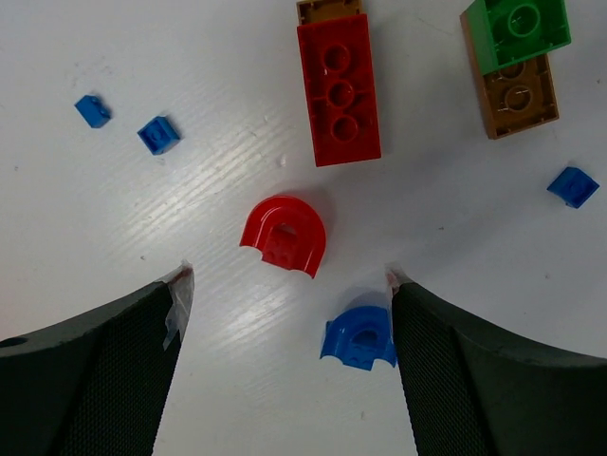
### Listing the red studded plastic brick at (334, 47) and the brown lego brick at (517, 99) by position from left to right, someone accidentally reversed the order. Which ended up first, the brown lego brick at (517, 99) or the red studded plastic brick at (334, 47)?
the brown lego brick

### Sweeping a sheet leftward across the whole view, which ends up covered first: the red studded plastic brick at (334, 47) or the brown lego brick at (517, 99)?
the brown lego brick

